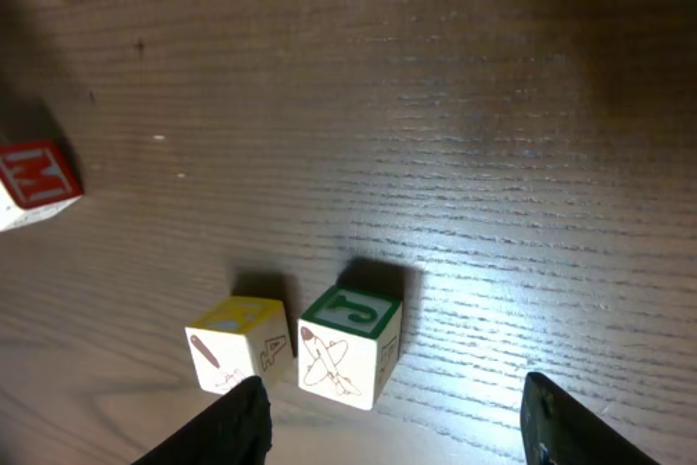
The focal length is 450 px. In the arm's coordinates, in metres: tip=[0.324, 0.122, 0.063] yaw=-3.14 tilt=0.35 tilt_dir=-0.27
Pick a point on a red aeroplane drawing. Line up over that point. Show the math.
Red aeroplane drawing: at (327, 356)
Spot straight below the gripper: (456, 281)
Offset right in the image ≈ -0.038 m
Offset up in the image ≈ -0.023 m
Image right, in the arm's axes = (cos(yaw), sin(yaw)) = (cos(-3.14), sin(-3.14)) = (-1.000, -0.002)
Image up, in the arm's axes = (-sin(yaw), cos(yaw)) = (0.002, -1.000)
Move = offset right · image right + offset up · image up = -0.038 · (-1.000, -0.002) + (-0.023) · (0.002, -1.000) = (0.038, 0.023) m
New position = tip + move = (0.324, 0.122) + (0.038, 0.023) = (0.362, 0.145) m
Distance to move = √(0.038² + 0.023²) = 0.044 m
Lined up to begin with (within 0.02 m)? 0.044 ≥ 0.02, so no
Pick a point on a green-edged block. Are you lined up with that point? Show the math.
Green-edged block: at (355, 311)
Spot straight below the gripper: (456, 281)
Offset right in the image ≈ -0.033 m
Offset up in the image ≈ -0.011 m
Image right, in the arm's axes = (cos(yaw), sin(yaw)) = (cos(-3.14), sin(-3.14)) = (-1.000, -0.002)
Image up, in the arm's axes = (-sin(yaw), cos(yaw)) = (0.002, -1.000)
Move = offset right · image right + offset up · image up = -0.033 · (-1.000, -0.002) + (-0.011) · (0.002, -1.000) = (0.033, 0.011) m
New position = tip + move = (0.324, 0.122) + (0.033, 0.011) = (0.357, 0.133) m
Distance to move = √(0.033² + 0.011²) = 0.035 m
Lined up (within 0.02 m)? 0.035 ≥ 0.02, so no
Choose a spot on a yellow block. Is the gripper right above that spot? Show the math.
Yellow block: at (241, 313)
Spot straight below the gripper: (456, 281)
Offset right in the image ≈ -0.086 m
Offset up in the image ≈ -0.023 m
Image right, in the arm's axes = (cos(yaw), sin(yaw)) = (cos(-3.14), sin(-3.14)) = (-1.000, -0.002)
Image up, in the arm's axes = (-sin(yaw), cos(yaw)) = (0.002, -1.000)
Move = offset right · image right + offset up · image up = -0.086 · (-1.000, -0.002) + (-0.023) · (0.002, -1.000) = (0.086, 0.023) m
New position = tip + move = (0.324, 0.122) + (0.086, 0.023) = (0.410, 0.145) m
Distance to move = √(0.086² + 0.023²) = 0.089 m
Lined up (within 0.02 m)? 0.089 ≥ 0.02, so no
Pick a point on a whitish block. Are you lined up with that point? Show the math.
Whitish block: at (17, 182)
Spot straight below the gripper: (456, 281)
Offset right in the image ≈ -0.188 m
Offset up in the image ≈ 0.026 m
Image right, in the arm's axes = (cos(yaw), sin(yaw)) = (cos(-3.14), sin(-3.14)) = (-1.000, -0.002)
Image up, in the arm's axes = (-sin(yaw), cos(yaw)) = (0.002, -1.000)
Move = offset right · image right + offset up · image up = -0.188 · (-1.000, -0.002) + 0.026 · (0.002, -1.000) = (0.188, -0.026) m
New position = tip + move = (0.324, 0.122) + (0.188, -0.026) = (0.512, 0.096) m
Distance to move = √(0.188² + (-0.026)²) = 0.190 m
Lined up (within 0.02 m)? 0.190 ≥ 0.02, so no
